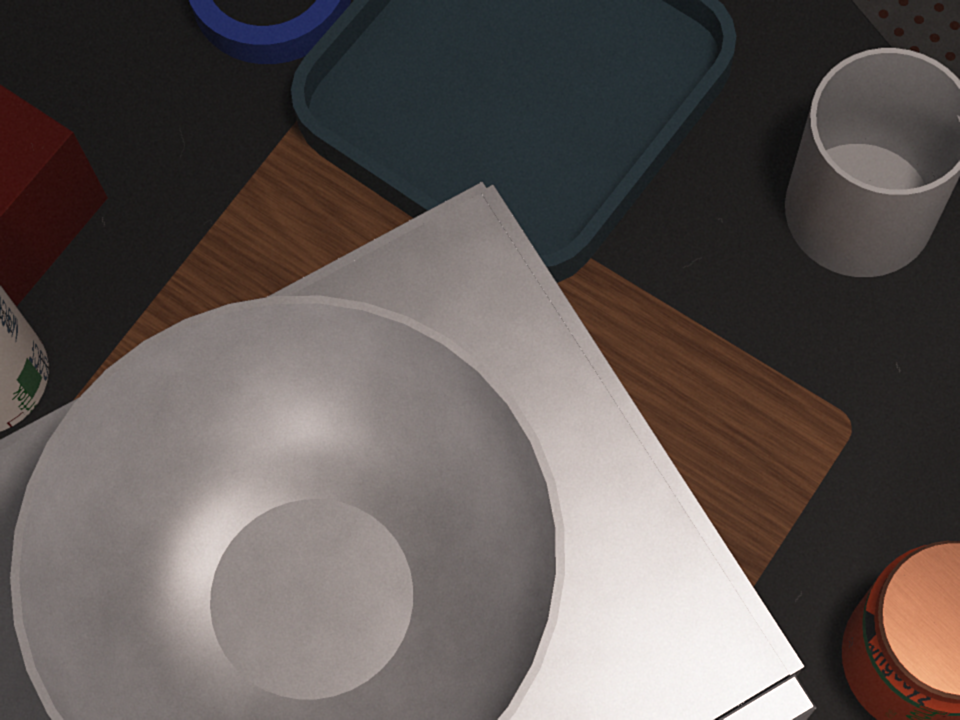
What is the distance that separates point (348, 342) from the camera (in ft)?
2.13

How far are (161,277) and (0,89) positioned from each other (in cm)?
14.4

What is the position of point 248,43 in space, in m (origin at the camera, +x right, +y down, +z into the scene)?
(-0.142, -0.195, 1.112)

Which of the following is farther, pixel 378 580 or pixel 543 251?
pixel 543 251

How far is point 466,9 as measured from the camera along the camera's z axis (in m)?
1.14

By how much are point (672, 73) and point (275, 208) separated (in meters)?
0.26

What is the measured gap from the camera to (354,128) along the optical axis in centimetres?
111.2

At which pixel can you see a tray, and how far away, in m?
(515,104), 1.114 m

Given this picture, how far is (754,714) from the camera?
64.7cm

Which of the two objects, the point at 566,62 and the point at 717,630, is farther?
the point at 566,62

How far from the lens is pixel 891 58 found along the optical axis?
1.00 metres

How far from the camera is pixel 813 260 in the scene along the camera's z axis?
3.528ft

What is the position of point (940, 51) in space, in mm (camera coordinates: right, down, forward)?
(549, -368, 2158)

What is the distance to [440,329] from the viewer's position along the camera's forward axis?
0.70 metres

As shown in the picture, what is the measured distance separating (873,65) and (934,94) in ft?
0.13

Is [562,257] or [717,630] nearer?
[717,630]

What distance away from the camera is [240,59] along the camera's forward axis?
3.725 feet

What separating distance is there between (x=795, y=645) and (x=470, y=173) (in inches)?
13.41
